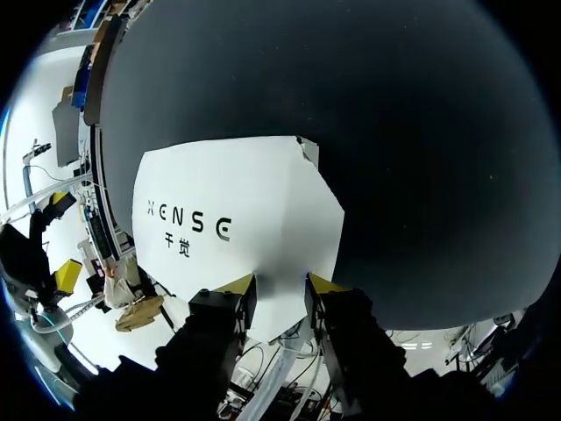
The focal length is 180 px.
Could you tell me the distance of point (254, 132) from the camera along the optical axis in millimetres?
146

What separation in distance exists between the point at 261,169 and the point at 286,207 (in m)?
0.027

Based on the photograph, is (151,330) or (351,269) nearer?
(351,269)

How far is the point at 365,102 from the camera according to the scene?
4.09 inches

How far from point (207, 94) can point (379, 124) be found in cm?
16.7

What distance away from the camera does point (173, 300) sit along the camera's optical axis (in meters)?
2.335

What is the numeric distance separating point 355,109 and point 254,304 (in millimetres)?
145

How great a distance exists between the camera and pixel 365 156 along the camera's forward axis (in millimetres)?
116

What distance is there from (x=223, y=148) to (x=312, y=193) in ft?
0.227

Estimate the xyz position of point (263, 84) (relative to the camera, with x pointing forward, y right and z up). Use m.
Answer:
(0.129, -0.016, 0.107)

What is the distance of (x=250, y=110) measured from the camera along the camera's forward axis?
141 millimetres

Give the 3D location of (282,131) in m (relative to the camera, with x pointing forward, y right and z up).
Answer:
(0.136, 0.000, 0.063)

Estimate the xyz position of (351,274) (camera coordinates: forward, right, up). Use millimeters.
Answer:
(147, 60, -56)

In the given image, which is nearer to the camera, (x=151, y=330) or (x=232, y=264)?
(x=232, y=264)

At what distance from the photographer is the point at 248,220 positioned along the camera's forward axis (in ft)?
0.369

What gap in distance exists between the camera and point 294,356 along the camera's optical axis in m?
0.757

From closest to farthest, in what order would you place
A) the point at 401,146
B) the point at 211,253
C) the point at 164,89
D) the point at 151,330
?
1. the point at 401,146
2. the point at 211,253
3. the point at 164,89
4. the point at 151,330

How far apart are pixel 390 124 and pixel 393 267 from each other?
4.35 inches

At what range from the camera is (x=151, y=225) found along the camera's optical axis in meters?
0.161

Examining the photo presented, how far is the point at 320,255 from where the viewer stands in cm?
11.1

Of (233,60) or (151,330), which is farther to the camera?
(151,330)

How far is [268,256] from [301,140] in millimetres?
72

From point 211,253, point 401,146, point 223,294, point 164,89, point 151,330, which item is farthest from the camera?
point 151,330
